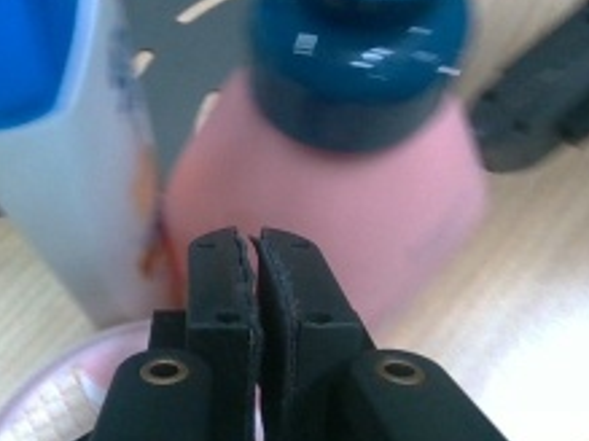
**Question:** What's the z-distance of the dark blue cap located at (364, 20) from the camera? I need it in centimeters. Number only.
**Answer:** 10.4

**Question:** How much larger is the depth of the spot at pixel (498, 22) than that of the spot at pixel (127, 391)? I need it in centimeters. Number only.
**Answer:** 21.6

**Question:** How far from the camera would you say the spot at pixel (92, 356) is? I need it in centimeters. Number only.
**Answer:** 12.9

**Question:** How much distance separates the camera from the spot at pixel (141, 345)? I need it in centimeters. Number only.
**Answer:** 13.2

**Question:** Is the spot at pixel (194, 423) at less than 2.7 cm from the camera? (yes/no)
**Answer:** no

